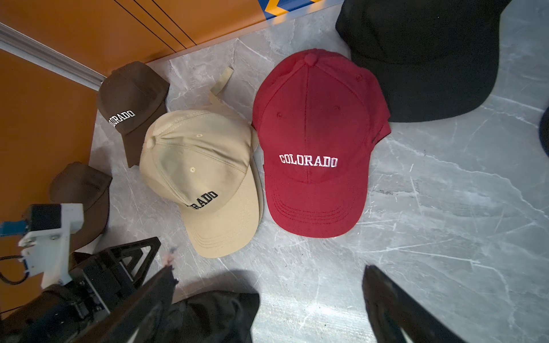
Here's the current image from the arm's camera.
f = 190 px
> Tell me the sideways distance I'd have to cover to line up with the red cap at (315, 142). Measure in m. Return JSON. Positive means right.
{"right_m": 0.056}
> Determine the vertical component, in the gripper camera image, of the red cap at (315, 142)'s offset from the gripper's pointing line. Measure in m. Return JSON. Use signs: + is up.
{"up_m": 0.008}
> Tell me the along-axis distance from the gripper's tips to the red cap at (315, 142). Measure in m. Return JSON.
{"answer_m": 0.163}
